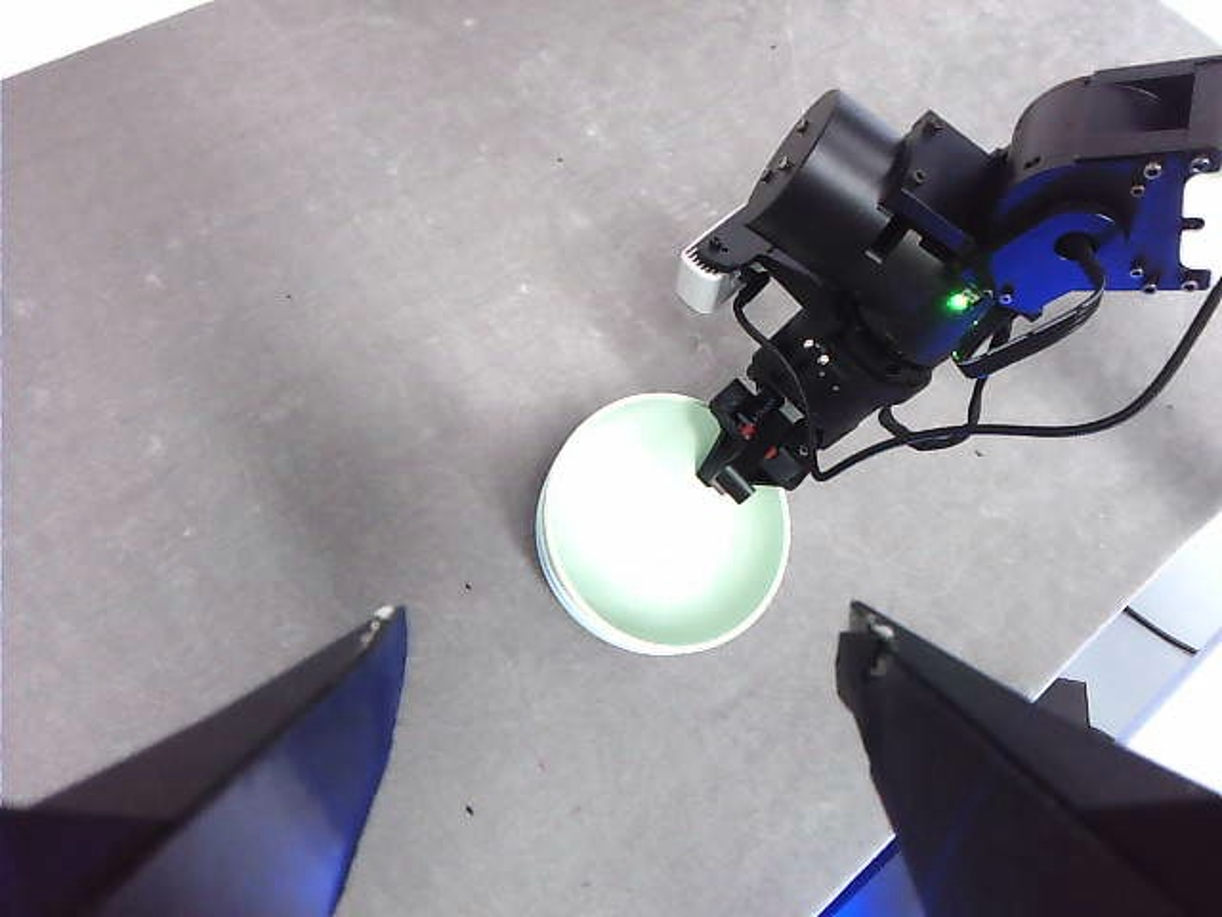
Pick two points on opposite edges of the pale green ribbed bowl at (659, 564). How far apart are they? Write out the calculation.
True span ≈ 14.1 cm
Edges: (571, 436), (744, 627)
Span in the image = √((744 - 571)² + (627 - 436)²) = 258 px
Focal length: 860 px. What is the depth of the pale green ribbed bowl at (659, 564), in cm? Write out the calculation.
Depth = focal length · true span / span in the image = 860 · 14.1 / 258 = 47.0 cm
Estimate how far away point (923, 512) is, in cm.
56.9
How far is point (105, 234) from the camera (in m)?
0.603
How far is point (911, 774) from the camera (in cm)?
10.6
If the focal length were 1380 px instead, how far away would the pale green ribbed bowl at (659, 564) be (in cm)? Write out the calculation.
Depth = focal length · true span / span in the image = 1380 · 14.1 / 258 = 75.4 cm
